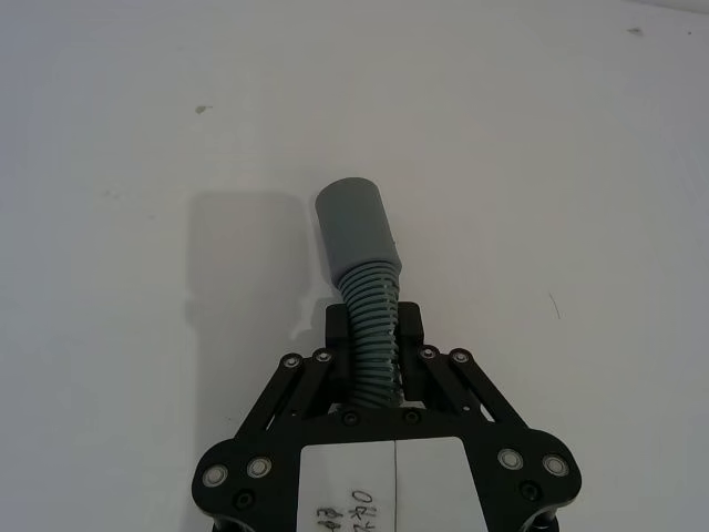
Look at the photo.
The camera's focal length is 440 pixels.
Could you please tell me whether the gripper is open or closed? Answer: The gripper is closed around an object.
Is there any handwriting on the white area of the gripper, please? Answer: Yes, there is dark handwriting on the white area of the gripper.
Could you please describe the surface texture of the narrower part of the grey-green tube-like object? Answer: Ribbed, with closely spaced ridges
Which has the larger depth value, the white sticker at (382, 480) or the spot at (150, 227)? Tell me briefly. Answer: The spot at (150, 227), it's more distant.
